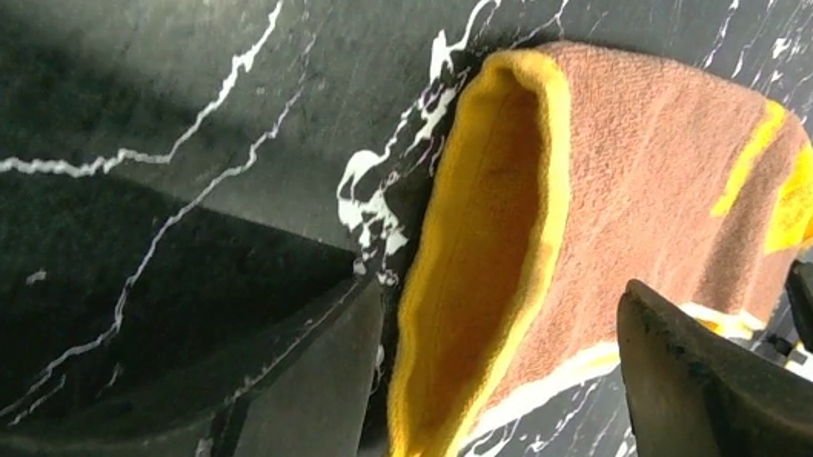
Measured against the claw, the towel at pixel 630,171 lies right.
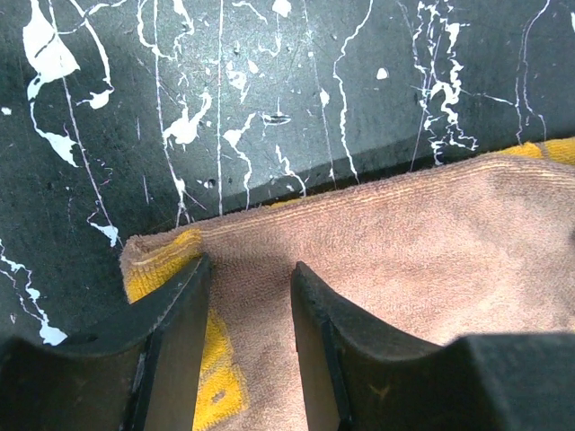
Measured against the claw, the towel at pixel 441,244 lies right.
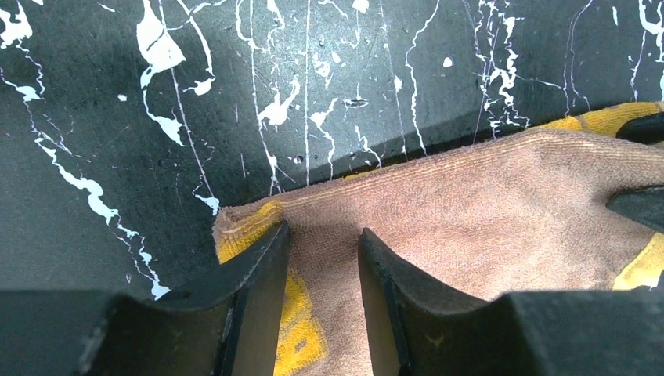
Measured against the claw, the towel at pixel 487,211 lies right.
